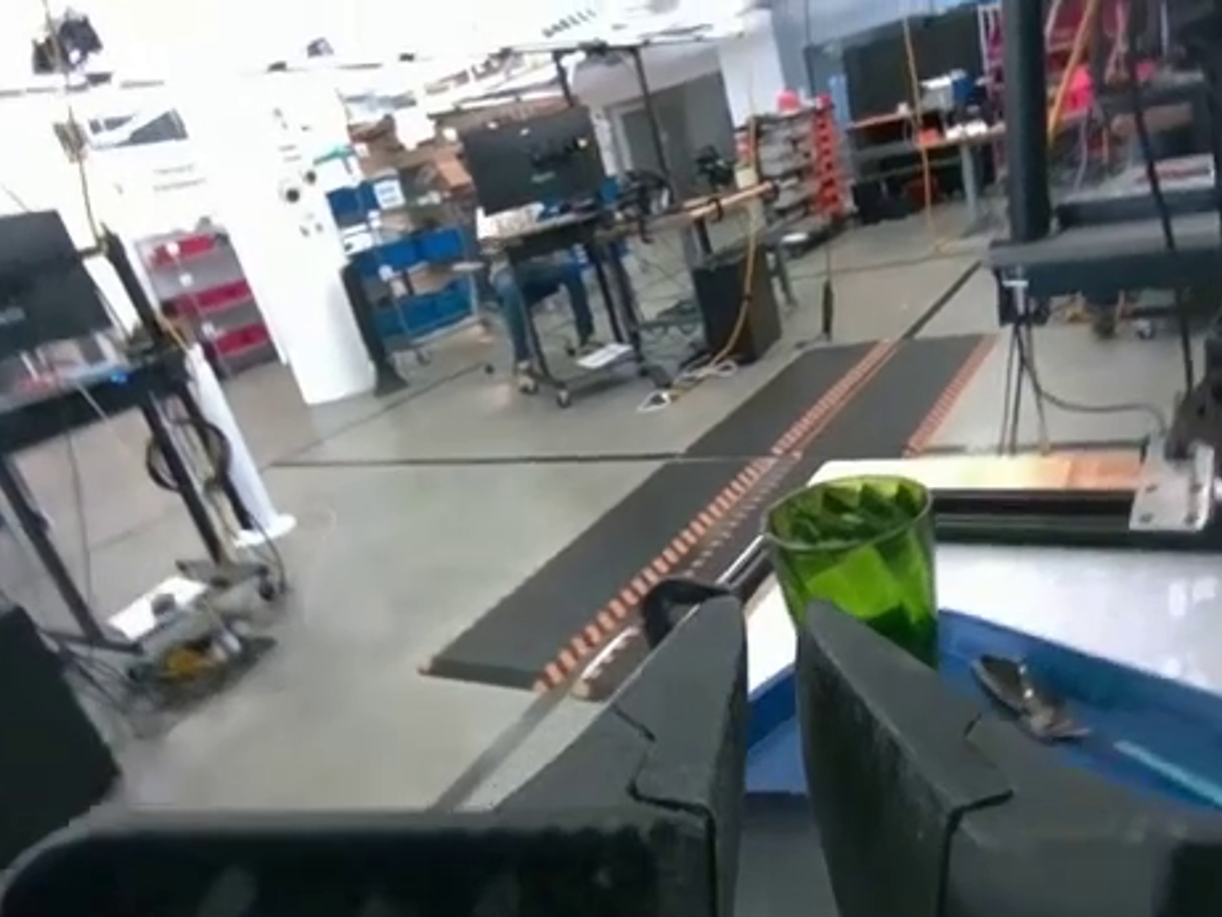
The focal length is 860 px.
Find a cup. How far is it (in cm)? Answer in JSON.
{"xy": [870, 579], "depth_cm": 46.0}
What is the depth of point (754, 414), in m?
3.900
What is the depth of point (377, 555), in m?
3.486
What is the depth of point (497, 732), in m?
2.159
